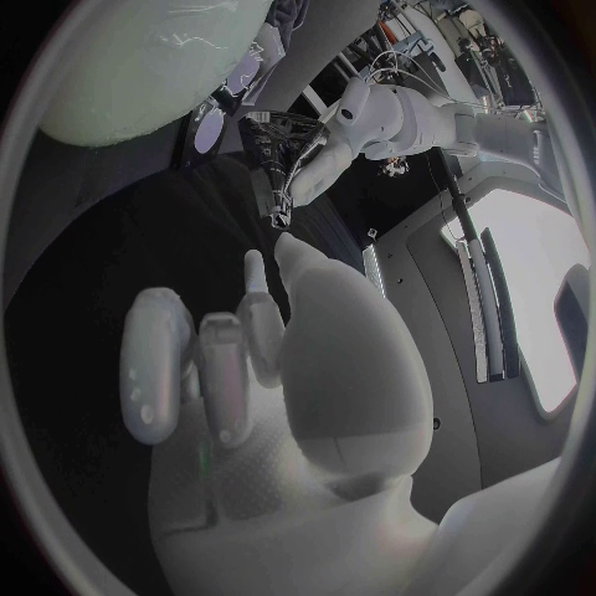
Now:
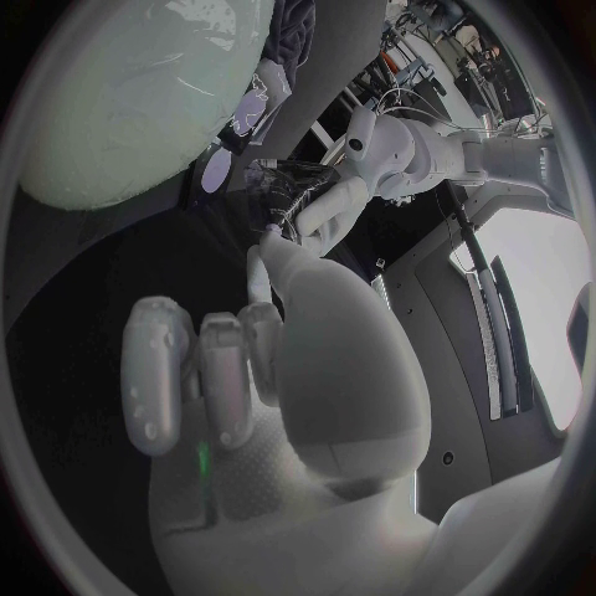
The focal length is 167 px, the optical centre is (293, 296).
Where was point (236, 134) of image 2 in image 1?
[229, 95]
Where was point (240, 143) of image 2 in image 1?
[233, 103]
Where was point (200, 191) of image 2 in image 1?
[193, 152]
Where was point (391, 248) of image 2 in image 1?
[384, 221]
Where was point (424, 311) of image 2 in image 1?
[413, 281]
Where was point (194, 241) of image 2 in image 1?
[184, 207]
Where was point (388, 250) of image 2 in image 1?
[380, 222]
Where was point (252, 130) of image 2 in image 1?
[245, 91]
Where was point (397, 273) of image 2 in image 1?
[389, 244]
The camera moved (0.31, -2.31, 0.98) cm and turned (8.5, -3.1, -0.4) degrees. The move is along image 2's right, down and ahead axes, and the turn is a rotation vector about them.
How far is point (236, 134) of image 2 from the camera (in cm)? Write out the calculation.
In image 1: (229, 95)
Lens distortion: too large to triangulate
Depth by eye ≈ 25.2 cm
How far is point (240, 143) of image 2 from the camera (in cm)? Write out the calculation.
In image 1: (233, 103)
Lens distortion: too large to triangulate
Depth by eye ≈ 27.7 cm
